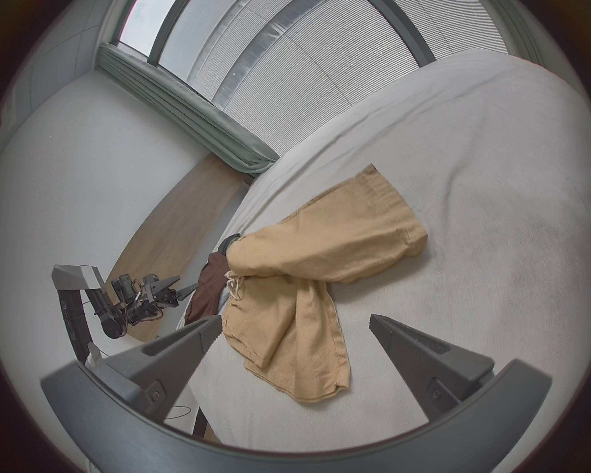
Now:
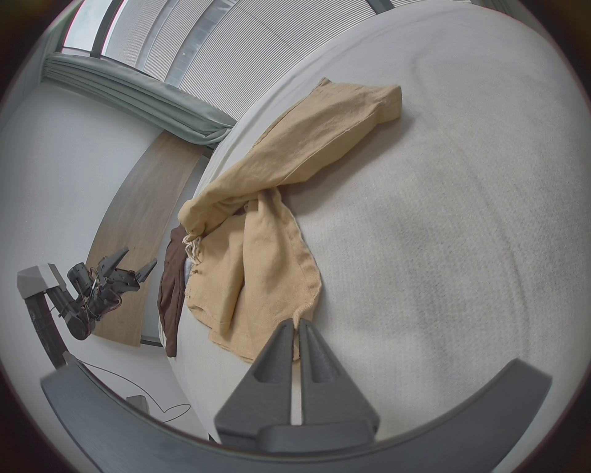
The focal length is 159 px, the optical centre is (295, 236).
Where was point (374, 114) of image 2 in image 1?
[402, 253]
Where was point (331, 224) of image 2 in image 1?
[358, 318]
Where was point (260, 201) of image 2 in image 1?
[311, 287]
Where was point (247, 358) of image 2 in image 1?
[282, 388]
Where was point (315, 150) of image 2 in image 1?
[357, 268]
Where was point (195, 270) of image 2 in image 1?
[234, 303]
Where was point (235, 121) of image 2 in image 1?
[277, 156]
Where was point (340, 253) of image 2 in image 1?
[359, 339]
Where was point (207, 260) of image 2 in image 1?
[248, 300]
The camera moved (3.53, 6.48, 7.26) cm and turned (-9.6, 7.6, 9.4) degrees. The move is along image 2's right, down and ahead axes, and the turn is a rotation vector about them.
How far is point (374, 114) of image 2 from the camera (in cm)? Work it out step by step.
Same point in image 1: (402, 253)
Lens distortion: too large to triangulate
Depth by eye ≈ 9.4 cm
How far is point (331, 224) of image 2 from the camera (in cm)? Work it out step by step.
Same point in image 1: (358, 318)
Lens distortion: too large to triangulate
Depth by eye ≈ 11.8 cm
